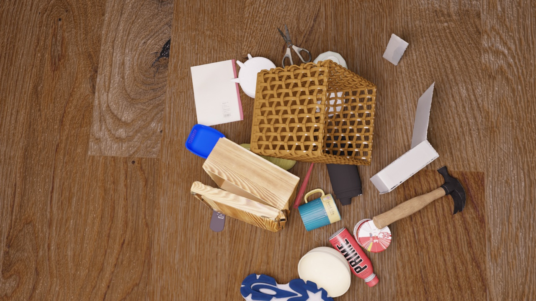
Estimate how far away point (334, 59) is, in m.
1.17
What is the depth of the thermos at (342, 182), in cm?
113.8
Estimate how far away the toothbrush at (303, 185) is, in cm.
118.1
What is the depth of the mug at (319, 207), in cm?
114.0
